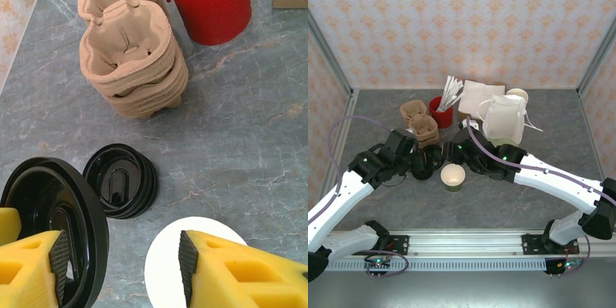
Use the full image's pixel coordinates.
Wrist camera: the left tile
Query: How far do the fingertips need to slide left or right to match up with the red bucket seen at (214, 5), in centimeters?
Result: Right: 11 centimeters.
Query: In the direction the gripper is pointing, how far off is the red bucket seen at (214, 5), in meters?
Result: Around 0.29 meters.
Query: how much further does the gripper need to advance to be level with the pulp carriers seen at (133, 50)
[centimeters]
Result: Around 29 centimeters.
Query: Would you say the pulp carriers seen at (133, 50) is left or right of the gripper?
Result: Right.
